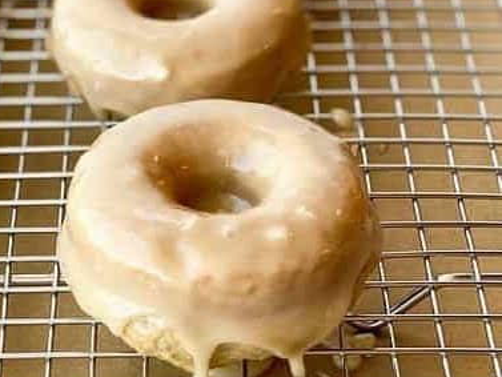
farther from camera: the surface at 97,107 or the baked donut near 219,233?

The surface at 97,107.

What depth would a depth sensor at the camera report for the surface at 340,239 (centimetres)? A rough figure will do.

53 centimetres.

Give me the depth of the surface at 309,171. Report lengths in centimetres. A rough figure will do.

54 centimetres.

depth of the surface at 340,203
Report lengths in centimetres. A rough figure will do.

53 centimetres.

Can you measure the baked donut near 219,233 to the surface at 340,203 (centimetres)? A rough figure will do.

3 centimetres.

